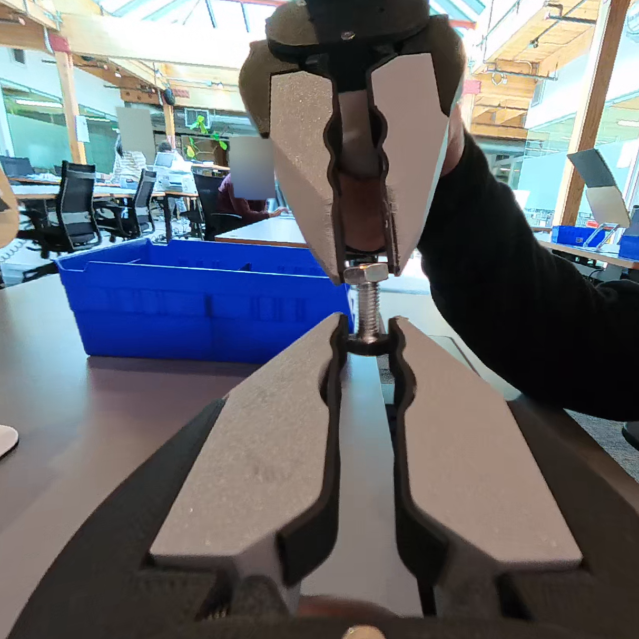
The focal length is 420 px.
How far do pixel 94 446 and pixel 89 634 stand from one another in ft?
0.978

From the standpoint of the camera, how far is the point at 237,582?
6.1 centimetres

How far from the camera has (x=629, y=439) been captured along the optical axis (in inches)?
16.59

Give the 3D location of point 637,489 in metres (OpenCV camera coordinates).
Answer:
(0.229, 0.123, 0.268)

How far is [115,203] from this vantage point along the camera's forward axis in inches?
177.72

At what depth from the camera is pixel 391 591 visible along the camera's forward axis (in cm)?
19.5

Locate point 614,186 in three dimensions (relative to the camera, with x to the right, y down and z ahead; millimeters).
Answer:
(1516, -661, 2064)

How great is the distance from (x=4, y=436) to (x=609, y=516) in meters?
0.377

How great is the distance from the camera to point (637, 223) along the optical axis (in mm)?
2428

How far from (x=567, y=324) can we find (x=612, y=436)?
1.747 m

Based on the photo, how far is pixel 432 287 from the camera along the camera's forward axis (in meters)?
0.326

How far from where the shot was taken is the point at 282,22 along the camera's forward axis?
0.202 metres

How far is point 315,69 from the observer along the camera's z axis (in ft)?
0.617

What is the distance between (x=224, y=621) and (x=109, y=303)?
0.451 meters

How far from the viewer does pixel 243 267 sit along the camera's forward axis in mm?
623

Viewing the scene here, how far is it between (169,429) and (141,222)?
4785 millimetres

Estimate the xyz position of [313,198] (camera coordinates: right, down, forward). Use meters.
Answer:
(0.000, -0.038, 0.143)
